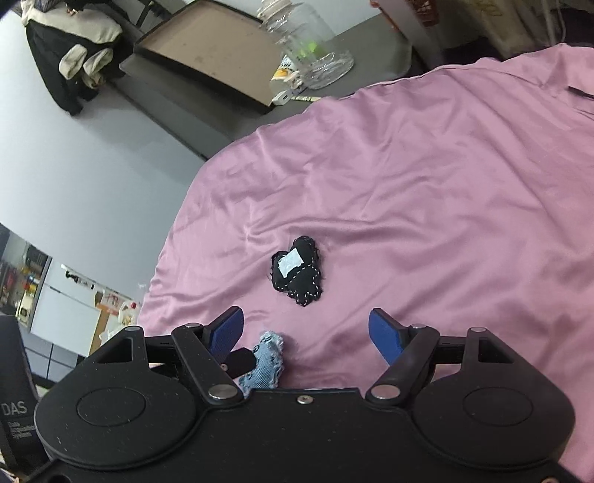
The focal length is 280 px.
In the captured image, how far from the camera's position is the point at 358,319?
0.643 feet

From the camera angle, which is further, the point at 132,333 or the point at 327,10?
the point at 327,10

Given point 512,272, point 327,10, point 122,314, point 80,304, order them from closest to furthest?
1. point 512,272
2. point 327,10
3. point 122,314
4. point 80,304

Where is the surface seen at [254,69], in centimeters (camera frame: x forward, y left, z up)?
(60.1, 12.8, 44.7)

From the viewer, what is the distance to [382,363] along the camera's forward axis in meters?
0.17

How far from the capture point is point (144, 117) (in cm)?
122.8

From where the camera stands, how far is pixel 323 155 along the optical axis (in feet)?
1.04

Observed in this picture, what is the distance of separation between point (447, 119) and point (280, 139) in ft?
0.81

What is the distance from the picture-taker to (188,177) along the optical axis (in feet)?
4.86

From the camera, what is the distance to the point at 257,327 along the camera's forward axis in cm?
26.3

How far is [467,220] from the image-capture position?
17.3cm

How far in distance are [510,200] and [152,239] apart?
1513mm

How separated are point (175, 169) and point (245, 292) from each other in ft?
4.55

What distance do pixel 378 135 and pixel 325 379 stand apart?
233 millimetres

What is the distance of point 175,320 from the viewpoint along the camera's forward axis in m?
0.36

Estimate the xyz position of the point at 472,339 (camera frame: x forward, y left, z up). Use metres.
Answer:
(0.077, -0.056, -0.032)

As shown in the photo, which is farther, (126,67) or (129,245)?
(129,245)

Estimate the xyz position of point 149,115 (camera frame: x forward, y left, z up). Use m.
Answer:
(1.244, 0.865, 0.715)

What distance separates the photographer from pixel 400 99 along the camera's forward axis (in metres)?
0.26

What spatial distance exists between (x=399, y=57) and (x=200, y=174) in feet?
1.51

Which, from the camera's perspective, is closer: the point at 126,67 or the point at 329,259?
the point at 329,259

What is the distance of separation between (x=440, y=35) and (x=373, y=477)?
791mm

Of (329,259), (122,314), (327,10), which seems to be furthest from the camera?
(122,314)
